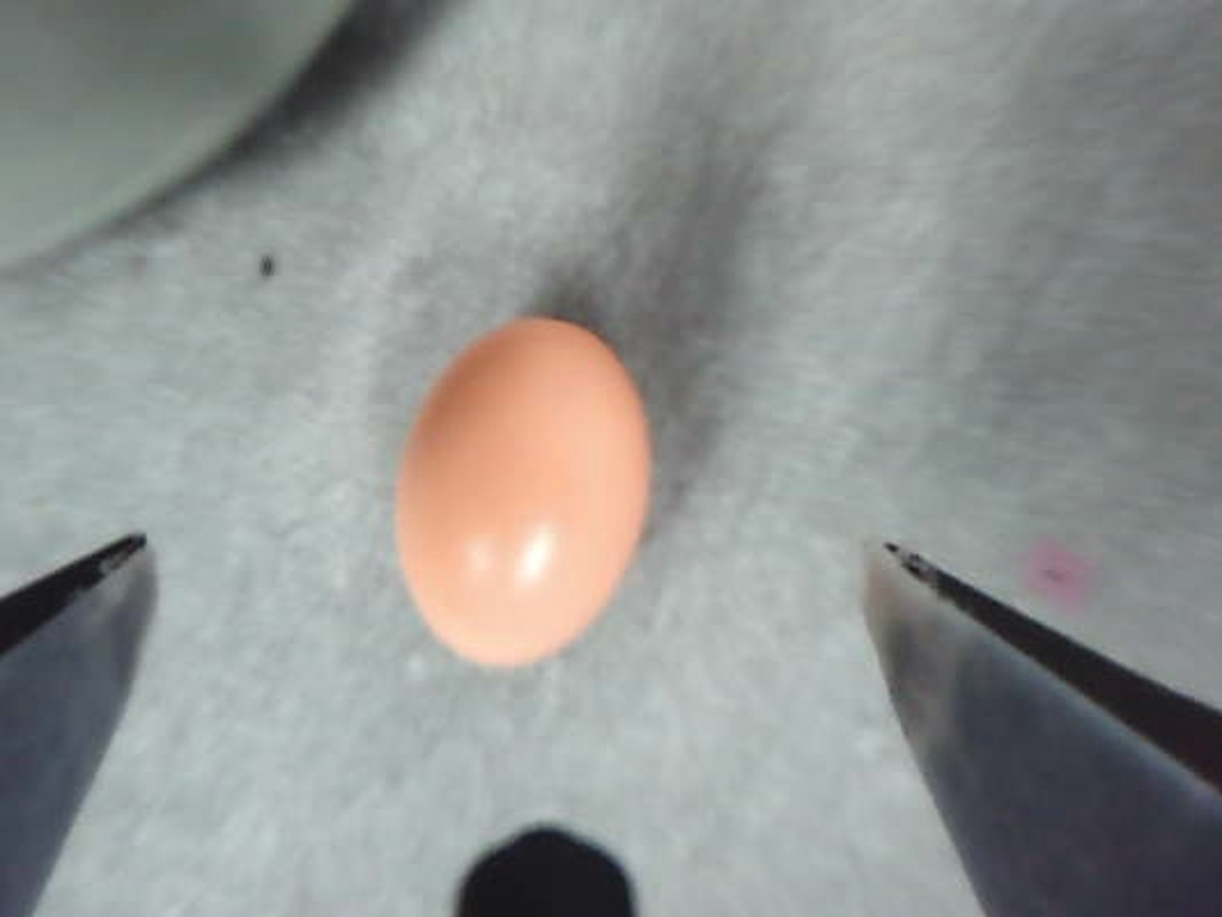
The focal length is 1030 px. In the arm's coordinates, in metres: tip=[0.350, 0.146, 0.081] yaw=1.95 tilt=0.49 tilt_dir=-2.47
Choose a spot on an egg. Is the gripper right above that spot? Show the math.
Egg: pixel (527, 460)
Going straight down, the gripper lands at: (561, 545)
Error right in the image ≈ -0.005 m
Error up in the image ≈ 0.014 m
Image right, in the arm's axes = (cos(yaw), sin(yaw)) = (cos(1.95), sin(1.95)) = (-0.370, 0.929)
Image up, in the arm's axes = (-sin(yaw), cos(yaw)) = (-0.929, -0.370)
Move = error right × image right + error up × image up = -0.005 × (-0.370, 0.929) + 0.014 × (-0.929, -0.370) = (-0.011, -0.010) m
New position = tip + move = (0.350, 0.146) + (-0.011, -0.010) = (0.339, 0.136) m
Length of the move = √((-0.011)² + (-0.010)²) = 0.015 m
Lined up (within 0.02 m)? 0.015 < 0.02, so yes
